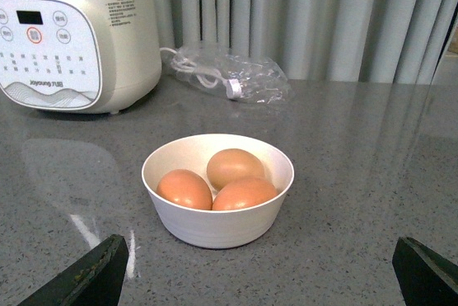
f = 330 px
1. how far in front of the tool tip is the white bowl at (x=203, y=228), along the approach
around 0.099m
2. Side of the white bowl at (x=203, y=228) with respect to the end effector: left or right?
left
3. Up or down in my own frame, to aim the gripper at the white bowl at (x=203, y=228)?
down
